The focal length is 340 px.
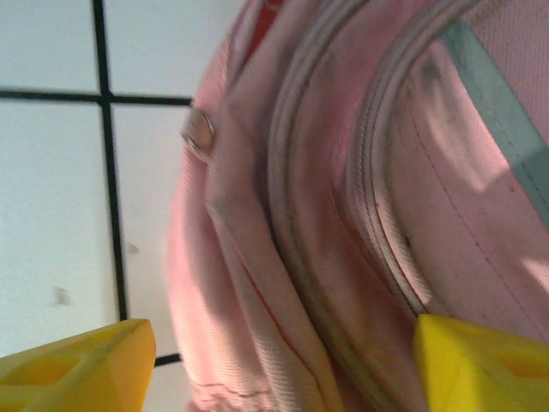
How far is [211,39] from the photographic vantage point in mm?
130

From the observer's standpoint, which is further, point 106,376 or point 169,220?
point 169,220

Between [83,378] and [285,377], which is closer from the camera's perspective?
[83,378]

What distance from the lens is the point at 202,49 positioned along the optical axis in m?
0.13

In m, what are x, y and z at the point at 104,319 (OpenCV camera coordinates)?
(-0.062, 0.040, 0.123)

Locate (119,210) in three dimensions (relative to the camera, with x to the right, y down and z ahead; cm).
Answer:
(-5.6, 0.0, 12.3)

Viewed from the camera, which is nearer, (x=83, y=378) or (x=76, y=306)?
(x=83, y=378)

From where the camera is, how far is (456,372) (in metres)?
0.07

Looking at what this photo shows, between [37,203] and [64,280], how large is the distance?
0.091ft

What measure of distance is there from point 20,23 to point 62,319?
0.325 ft

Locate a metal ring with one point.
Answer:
(199, 130)

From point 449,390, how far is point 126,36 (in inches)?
5.69

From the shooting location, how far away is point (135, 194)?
0.12 metres

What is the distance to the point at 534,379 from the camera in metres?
0.06

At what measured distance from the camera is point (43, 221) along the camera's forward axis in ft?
0.37

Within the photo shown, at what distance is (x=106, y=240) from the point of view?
0.12m

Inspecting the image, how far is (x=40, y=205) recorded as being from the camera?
113 millimetres
